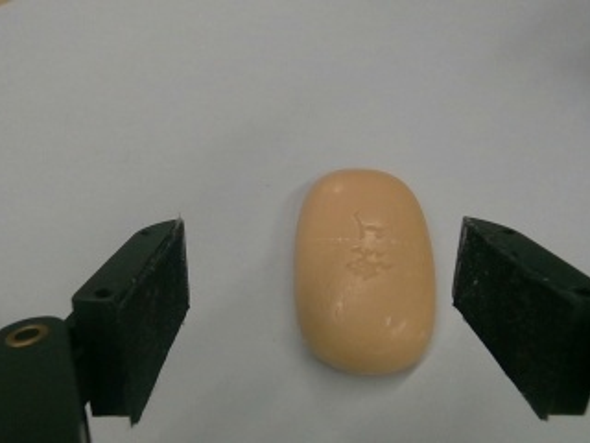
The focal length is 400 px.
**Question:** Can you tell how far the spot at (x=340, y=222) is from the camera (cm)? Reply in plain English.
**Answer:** The z-distance from the camera to the spot at (x=340, y=222) is 16.9 centimeters.

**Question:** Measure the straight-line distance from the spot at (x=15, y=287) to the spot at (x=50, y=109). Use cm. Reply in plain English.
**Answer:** distance from the spot at (x=15, y=287) to the spot at (x=50, y=109) is roughly 11.5 centimeters

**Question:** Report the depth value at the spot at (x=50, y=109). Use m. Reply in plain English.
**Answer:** The distance from the camera to the spot at (x=50, y=109) is 0.236 meters.

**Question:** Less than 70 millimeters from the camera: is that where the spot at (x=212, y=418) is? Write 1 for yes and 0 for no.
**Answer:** 0

